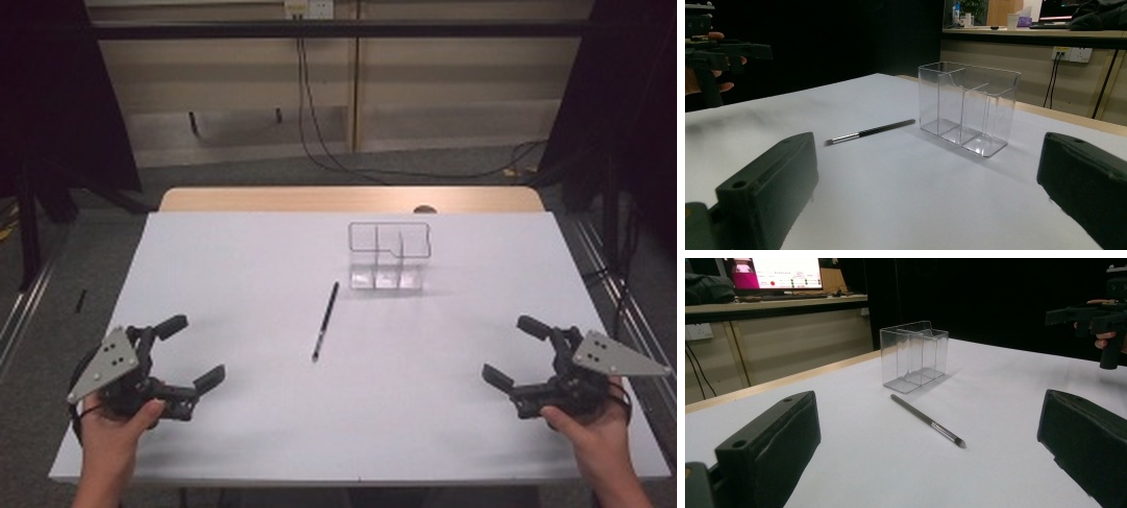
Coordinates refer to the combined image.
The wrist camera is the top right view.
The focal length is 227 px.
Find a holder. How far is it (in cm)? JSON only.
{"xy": [968, 107], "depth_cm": 28.1}
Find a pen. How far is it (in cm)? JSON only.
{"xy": [871, 131], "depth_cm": 36.0}
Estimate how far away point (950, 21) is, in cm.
203.1
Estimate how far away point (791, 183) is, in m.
0.066
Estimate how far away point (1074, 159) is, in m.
0.066
